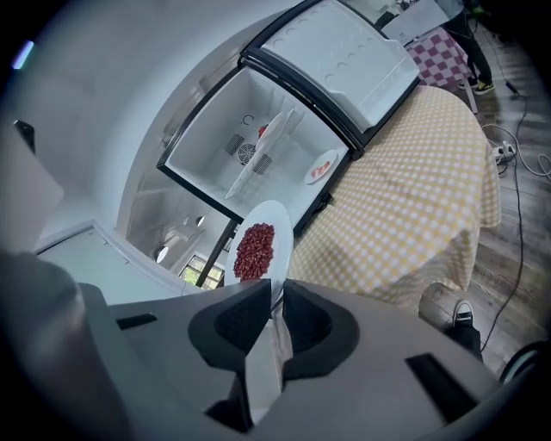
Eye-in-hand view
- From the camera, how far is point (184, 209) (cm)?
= 359.8
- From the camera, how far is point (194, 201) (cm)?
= 360.5
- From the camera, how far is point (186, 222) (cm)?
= 372.2
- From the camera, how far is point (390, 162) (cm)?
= 25.4
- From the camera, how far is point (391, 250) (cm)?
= 17.7
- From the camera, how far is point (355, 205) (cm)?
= 30.5
